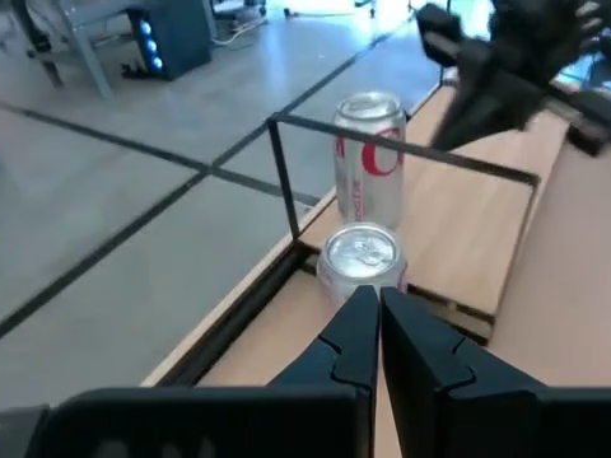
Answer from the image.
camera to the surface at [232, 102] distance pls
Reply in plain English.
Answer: In this image, the depth of the surface at [232, 102] is roughly 2.70m.
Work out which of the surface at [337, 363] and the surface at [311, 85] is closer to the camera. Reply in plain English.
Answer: The nearer to the camera, of the surface at [337, 363] and the surface at [311, 85], is the surface at [337, 363].
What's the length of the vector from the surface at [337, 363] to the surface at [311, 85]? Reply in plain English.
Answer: distance from the surface at [337, 363] to the surface at [311, 85] is roughly 2.87m
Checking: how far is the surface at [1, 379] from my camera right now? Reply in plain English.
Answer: The depth of the surface at [1, 379] is 1.34m.
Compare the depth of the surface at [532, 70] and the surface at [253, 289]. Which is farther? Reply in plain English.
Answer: For the surface at [532, 70] versus the surface at [253, 289], the deeper object is the surface at [253, 289].
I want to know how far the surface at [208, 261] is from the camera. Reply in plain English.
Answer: The distance from the camera to the surface at [208, 261] is 1.63m.
